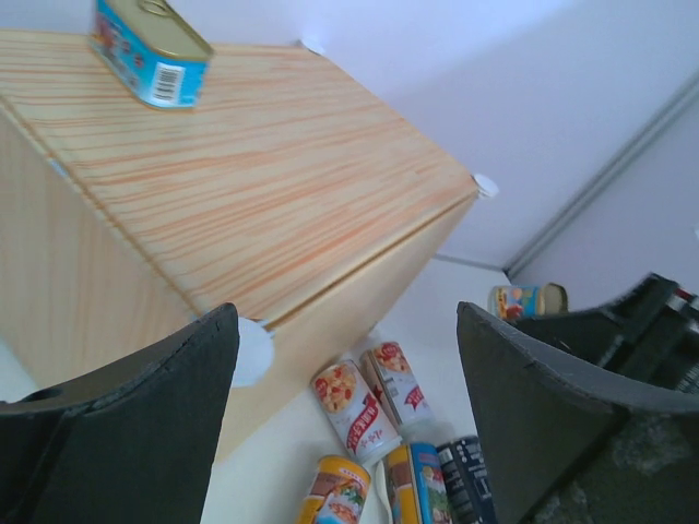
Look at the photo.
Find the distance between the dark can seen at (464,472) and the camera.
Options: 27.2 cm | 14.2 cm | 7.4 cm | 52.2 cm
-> 52.2 cm
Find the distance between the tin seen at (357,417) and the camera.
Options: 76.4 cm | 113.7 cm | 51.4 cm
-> 51.4 cm
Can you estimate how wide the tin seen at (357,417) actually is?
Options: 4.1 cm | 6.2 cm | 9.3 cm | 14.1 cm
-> 6.2 cm
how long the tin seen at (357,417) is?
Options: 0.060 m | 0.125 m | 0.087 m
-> 0.125 m
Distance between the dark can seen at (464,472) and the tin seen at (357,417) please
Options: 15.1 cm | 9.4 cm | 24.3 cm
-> 15.1 cm
